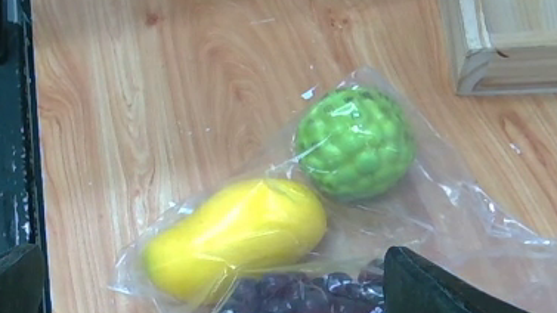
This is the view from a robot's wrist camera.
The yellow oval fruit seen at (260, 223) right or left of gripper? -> right
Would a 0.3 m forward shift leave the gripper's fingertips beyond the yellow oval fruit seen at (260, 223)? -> Yes.
